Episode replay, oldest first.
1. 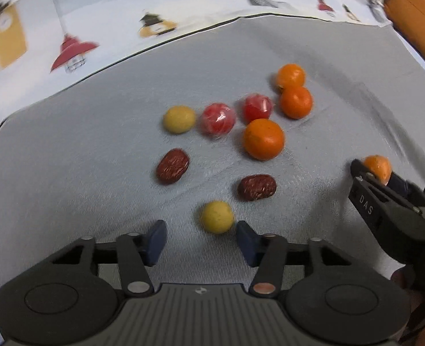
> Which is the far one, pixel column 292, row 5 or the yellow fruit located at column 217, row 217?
Pixel column 292, row 5
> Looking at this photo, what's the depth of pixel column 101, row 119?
7.7 inches
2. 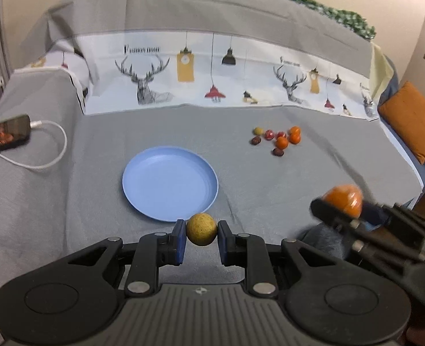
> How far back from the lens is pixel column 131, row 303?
2.0 inches
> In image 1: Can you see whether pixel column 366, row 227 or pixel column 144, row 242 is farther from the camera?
Pixel column 366, row 227
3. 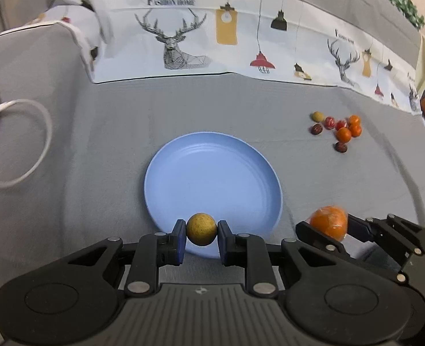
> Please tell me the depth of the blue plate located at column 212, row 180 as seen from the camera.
12.7 inches
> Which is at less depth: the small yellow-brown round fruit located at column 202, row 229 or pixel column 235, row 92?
The small yellow-brown round fruit located at column 202, row 229
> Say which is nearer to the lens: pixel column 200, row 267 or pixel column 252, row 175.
Pixel column 200, row 267
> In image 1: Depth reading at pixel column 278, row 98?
8.8 inches
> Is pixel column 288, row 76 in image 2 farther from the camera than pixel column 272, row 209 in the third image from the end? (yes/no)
Yes
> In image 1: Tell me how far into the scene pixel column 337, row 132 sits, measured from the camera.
8.2 inches
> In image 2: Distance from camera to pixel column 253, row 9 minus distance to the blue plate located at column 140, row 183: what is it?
8.1 inches
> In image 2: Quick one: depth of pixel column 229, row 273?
13.8 inches
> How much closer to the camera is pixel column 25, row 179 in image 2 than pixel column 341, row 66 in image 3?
15.3 inches
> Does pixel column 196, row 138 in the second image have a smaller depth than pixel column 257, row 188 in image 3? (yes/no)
No
